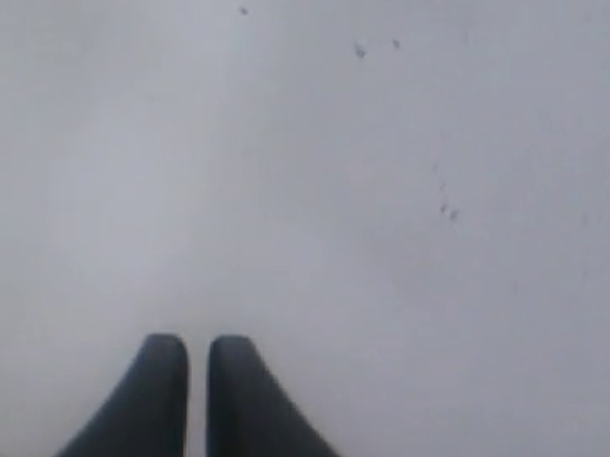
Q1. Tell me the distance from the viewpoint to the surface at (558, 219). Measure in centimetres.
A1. Looks like 63.8 centimetres.

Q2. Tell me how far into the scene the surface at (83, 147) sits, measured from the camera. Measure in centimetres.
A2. About 64.2 centimetres from the camera.

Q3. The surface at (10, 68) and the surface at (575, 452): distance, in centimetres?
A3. I get 53.2 centimetres.

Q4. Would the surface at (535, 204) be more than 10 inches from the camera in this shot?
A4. Yes.

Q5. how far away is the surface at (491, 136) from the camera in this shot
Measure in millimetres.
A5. The surface at (491, 136) sits about 626 millimetres away.

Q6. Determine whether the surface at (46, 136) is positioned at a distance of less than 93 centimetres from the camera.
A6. Yes.

